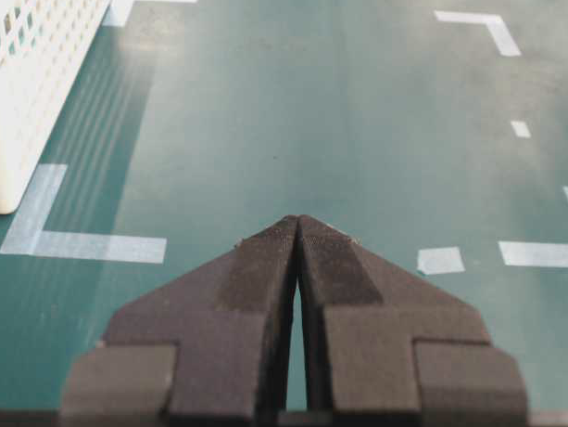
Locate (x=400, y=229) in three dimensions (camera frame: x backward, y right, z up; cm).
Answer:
(-34.0, 6.7, -0.9)

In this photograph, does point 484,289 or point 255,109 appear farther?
point 255,109

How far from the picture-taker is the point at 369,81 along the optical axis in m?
0.441

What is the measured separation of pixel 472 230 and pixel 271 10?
26.8 cm

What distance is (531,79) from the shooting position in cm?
46.3

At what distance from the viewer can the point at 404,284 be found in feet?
0.320

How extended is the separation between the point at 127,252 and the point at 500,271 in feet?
0.665

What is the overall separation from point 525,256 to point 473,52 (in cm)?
21.6

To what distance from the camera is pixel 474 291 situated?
12.39 inches

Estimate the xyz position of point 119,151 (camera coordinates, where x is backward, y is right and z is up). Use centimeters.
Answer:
(-36.3, -10.2, 3.8)

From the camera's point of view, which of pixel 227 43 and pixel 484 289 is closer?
pixel 484 289

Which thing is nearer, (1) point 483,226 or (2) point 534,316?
(2) point 534,316

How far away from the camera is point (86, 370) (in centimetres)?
7.2

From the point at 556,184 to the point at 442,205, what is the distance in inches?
3.32

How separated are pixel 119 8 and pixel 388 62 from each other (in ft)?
0.731

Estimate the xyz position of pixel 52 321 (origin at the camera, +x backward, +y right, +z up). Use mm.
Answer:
(-279, -110, -51)

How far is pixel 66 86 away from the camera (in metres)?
0.386

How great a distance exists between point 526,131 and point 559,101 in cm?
5.4

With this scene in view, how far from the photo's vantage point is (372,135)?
0.397 m

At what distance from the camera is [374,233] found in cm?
33.6

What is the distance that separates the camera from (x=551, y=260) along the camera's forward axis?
334mm

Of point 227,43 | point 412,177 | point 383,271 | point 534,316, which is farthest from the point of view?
point 227,43

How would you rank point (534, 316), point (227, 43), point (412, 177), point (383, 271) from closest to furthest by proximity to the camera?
1. point (383, 271)
2. point (534, 316)
3. point (412, 177)
4. point (227, 43)
